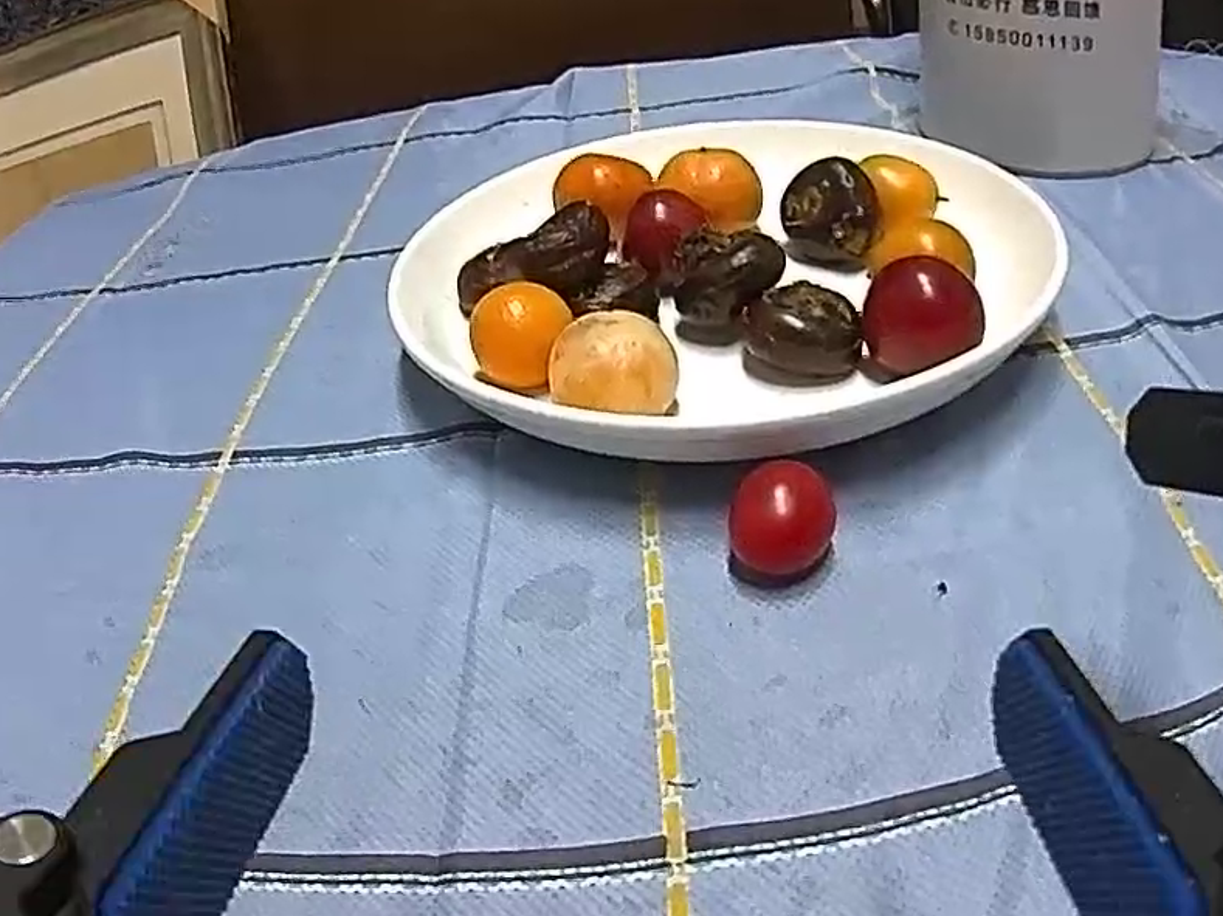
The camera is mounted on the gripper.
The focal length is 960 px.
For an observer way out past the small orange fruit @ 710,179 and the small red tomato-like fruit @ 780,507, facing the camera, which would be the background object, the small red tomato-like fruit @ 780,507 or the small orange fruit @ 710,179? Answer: The small red tomato-like fruit
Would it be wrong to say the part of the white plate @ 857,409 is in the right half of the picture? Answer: No
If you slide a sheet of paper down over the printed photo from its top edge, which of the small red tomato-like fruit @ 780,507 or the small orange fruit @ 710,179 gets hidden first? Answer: The small orange fruit
